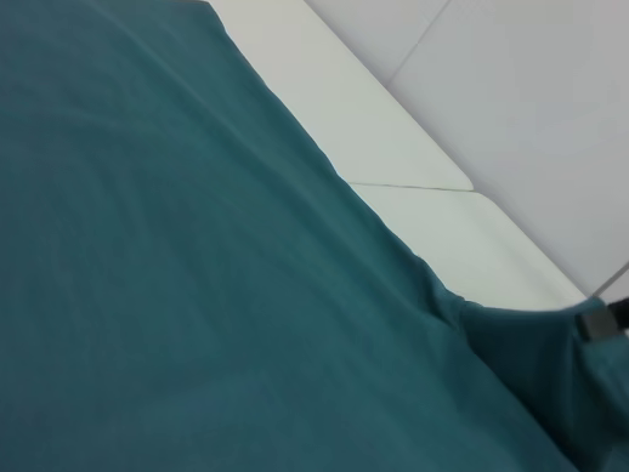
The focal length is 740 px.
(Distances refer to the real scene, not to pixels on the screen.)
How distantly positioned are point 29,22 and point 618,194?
1.980 feet

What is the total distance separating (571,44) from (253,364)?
1.958 feet

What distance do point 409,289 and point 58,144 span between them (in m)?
0.27

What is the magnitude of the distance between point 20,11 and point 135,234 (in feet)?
0.72

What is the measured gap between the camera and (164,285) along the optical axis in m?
0.40

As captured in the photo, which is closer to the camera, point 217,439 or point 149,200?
point 217,439

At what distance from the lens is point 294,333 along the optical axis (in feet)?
1.43

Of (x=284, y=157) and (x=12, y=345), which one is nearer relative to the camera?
(x=12, y=345)

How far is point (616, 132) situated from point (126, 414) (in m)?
0.65

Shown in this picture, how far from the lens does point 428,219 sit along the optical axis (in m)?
0.71

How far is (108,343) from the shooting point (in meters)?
0.34

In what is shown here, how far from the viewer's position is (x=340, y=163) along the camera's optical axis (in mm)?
683

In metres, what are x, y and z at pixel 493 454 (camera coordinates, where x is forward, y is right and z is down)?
(0.456, 0.111, 0.135)

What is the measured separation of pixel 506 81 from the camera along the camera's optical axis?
871 mm

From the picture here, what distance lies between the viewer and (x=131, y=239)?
41.1 centimetres

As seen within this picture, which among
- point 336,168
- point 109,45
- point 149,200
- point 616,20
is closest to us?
point 149,200

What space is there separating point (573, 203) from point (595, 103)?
11.1 centimetres

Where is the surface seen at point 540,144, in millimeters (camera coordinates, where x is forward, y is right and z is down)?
(852, 261, -105)

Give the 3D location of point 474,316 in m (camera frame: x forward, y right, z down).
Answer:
(0.544, 0.118, 0.059)

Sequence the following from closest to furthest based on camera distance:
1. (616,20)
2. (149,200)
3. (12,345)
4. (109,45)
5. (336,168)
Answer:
1. (12,345)
2. (149,200)
3. (109,45)
4. (336,168)
5. (616,20)

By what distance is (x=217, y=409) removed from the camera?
0.35 metres

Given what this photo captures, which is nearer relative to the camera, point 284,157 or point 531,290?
point 284,157

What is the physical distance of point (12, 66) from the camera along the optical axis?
1.546ft
